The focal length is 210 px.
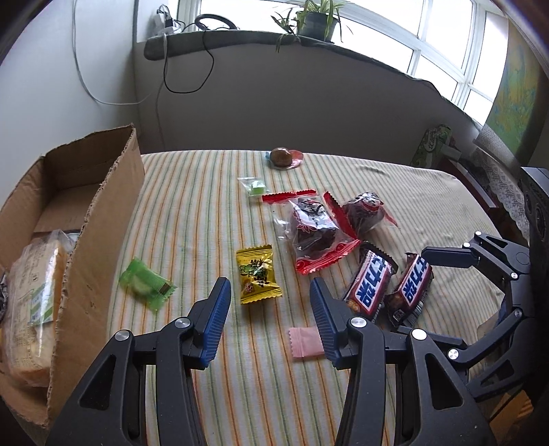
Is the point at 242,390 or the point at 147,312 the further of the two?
the point at 147,312

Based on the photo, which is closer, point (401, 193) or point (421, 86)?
point (401, 193)

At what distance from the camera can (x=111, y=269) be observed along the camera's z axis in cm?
12.3

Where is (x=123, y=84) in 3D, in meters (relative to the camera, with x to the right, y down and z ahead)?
(-0.393, -0.384, 0.359)

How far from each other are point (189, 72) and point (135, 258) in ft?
1.836

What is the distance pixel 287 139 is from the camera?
0.654 m

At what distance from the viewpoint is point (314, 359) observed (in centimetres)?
11.3

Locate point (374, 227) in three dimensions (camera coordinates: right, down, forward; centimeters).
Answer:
(10.1, -0.1, 18.7)

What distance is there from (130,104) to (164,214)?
1.717 ft

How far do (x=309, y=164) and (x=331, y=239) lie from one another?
142 mm

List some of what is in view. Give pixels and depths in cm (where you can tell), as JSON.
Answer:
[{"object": "cardboard box", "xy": [103, 219], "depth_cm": 10.8}, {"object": "pale wrapped package", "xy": [34, 308]}]

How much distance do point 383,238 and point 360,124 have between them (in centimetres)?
61.6

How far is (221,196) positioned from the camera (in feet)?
0.661

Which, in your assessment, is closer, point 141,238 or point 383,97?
point 141,238

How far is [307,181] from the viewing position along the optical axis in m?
0.236

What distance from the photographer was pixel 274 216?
19.2 cm

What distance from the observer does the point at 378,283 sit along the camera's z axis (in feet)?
0.442

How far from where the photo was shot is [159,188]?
0.200 meters
